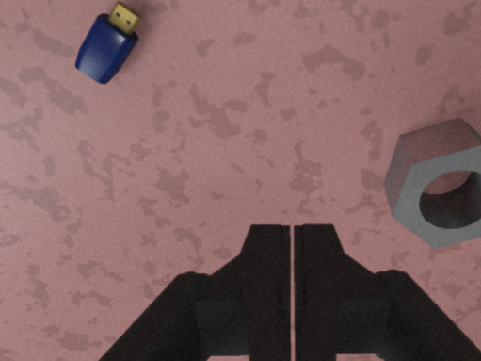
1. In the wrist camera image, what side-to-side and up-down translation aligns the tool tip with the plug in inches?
2.2 inches left, 1.8 inches up
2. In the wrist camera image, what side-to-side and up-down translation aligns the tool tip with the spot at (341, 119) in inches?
0.7 inches right, 0.6 inches up
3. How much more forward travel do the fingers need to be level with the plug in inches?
1.7 inches
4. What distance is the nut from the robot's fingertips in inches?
2.9 inches
